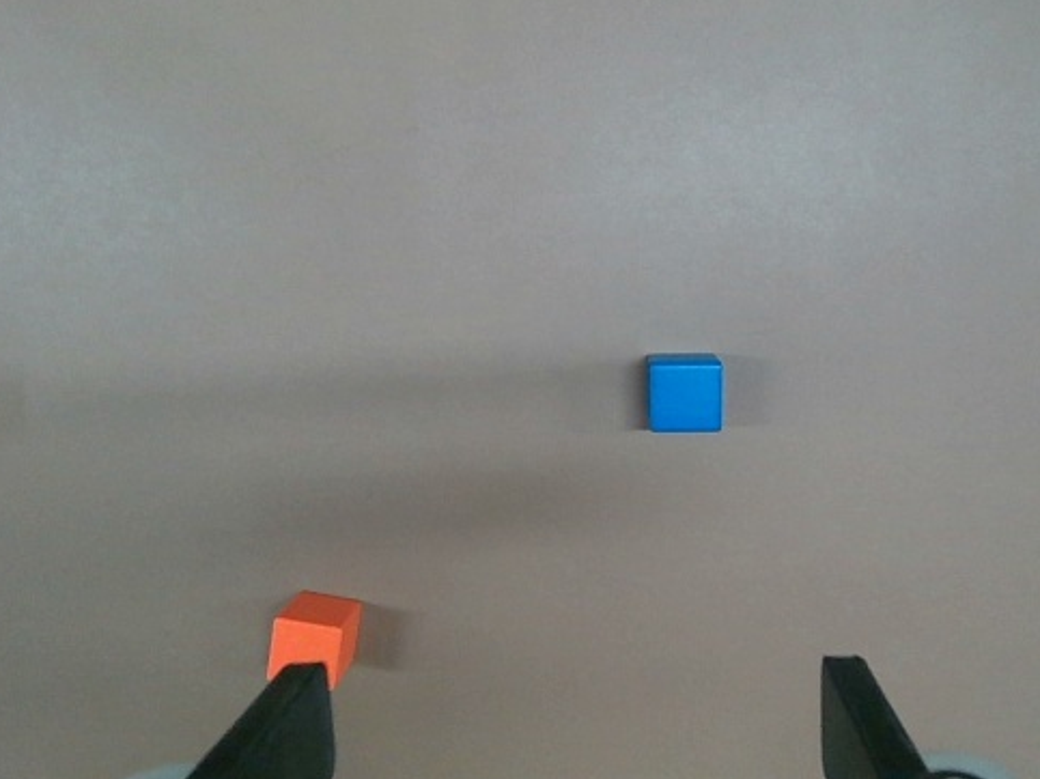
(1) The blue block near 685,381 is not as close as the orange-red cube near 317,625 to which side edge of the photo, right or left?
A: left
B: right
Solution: A
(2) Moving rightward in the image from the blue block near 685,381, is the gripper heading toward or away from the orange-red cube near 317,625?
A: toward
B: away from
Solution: B
